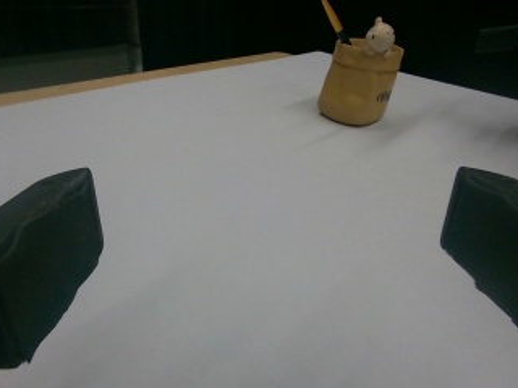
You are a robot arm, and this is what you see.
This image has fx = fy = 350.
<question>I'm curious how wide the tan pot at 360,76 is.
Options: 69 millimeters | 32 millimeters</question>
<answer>69 millimeters</answer>
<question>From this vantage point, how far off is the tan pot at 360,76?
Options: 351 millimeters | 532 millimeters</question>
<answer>351 millimeters</answer>
